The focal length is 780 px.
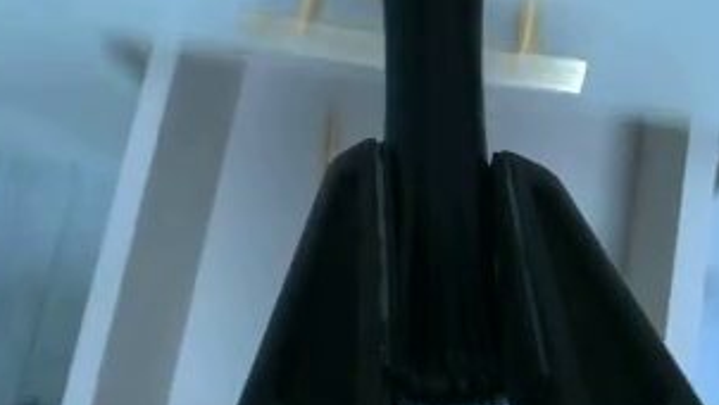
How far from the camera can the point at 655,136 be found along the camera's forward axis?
54.2 centimetres

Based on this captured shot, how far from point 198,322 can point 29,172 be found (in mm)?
576

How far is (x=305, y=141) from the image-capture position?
0.63 meters

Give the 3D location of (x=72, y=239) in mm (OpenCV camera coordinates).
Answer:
(-379, 49, 1043)

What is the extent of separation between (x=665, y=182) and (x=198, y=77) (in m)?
0.32

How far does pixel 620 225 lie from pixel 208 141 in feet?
1.04

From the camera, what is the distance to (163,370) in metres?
0.57

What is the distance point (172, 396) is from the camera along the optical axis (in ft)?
1.95

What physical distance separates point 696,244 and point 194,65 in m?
0.34

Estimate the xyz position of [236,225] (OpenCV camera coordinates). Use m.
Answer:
(-0.095, 0.018, 0.614)

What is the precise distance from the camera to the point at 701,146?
1.511 feet

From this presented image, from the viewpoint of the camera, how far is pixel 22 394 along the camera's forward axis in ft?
3.36

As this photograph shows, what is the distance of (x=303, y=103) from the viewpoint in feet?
2.08

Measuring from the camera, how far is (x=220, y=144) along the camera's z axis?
0.61m

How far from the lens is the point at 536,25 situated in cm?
35.7

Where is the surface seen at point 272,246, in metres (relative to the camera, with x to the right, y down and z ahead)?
(-0.067, 0.034, 0.611)
